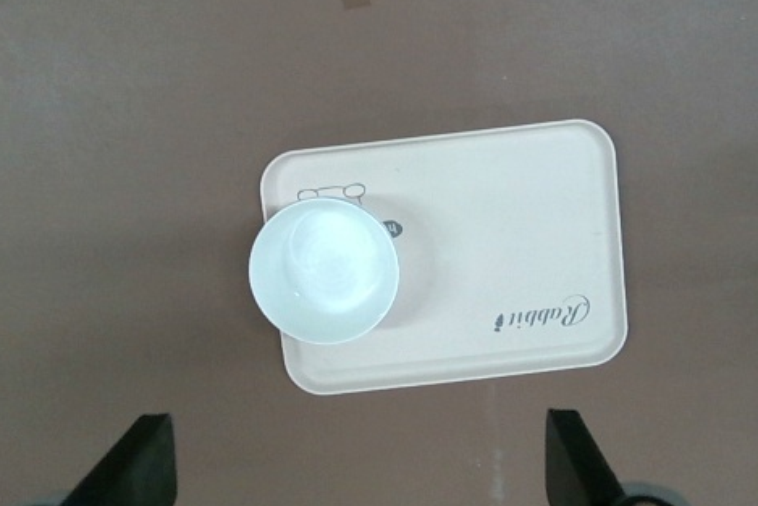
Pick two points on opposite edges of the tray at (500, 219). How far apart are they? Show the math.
True span ≈ 21.7 cm
Opposite edges: (433, 137), (460, 378)
Span in pixels = √((460 - 433)² + (378 - 137)²) = 243 px
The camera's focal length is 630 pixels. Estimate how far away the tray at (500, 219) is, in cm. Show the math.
Distance = focal length × true span / span in pixels = 630 × 21.7 / 243 = 56.3 cm
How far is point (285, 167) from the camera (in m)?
0.542
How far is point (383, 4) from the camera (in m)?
0.526
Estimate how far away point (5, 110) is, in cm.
53.7
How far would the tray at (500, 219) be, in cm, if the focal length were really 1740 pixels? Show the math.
Distance = focal length × true span / span in pixels = 1740 × 21.7 / 243 = 155.4 cm
